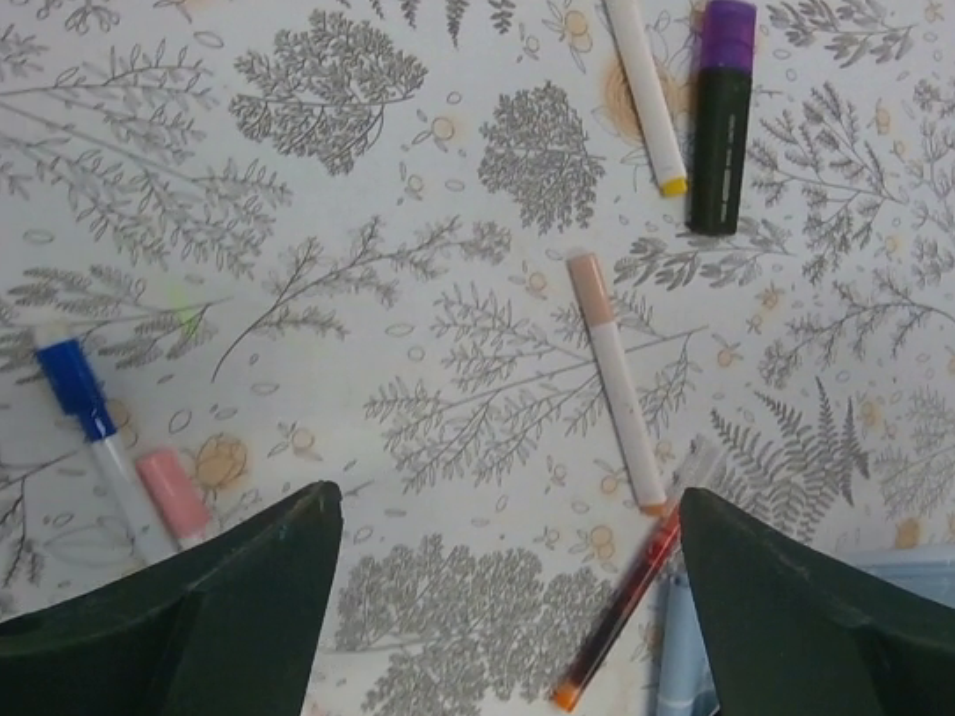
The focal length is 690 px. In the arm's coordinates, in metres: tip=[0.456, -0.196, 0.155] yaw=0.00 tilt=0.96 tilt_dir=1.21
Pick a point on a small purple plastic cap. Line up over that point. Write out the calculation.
Small purple plastic cap: pixel (730, 20)
Where the gripper would land: (362, 464)
Error right in the picture ≈ 0.161 m
Error up in the picture ≈ 0.199 m
Picture right, in the arm's axes = (cos(yaw), sin(yaw)) = (cos(0.00), sin(0.00)) = (1.000, 0.000)
Picture up, in the arm's axes = (-sin(yaw), cos(yaw)) = (0.000, 1.000)
Move = error right × picture right + error up × picture up = 0.161 × (1.000, 0.000) + 0.199 × (0.000, 1.000) = (0.161, 0.199) m
Goal = tip + move = (0.456, -0.196) + (0.161, 0.199) = (0.617, 0.003) m
Length of the move = √(0.161² + 0.199²) = 0.256 m
Lined up before the move (within 0.02 m)? 0.256 ≥ 0.02, so no
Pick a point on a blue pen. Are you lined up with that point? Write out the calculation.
Blue pen: pixel (62, 359)
Where the gripper would land: (362, 464)
Error right in the picture ≈ -0.098 m
Error up in the picture ≈ 0.036 m
Picture right, in the arm's axes = (cos(yaw), sin(yaw)) = (cos(0.00), sin(0.00)) = (1.000, 0.000)
Picture up, in the arm's axes = (-sin(yaw), cos(yaw)) = (0.000, 1.000)
Move = error right × picture right + error up × picture up = -0.098 × (1.000, 0.000) + 0.036 × (0.000, 1.000) = (-0.098, 0.036) m
Goal = tip + move = (0.456, -0.196) + (-0.098, 0.036) = (0.358, -0.160) m
Length of the move = √((-0.098)² + 0.036²) = 0.104 m
Lined up (within 0.02 m)? 0.104 ≥ 0.02, so no
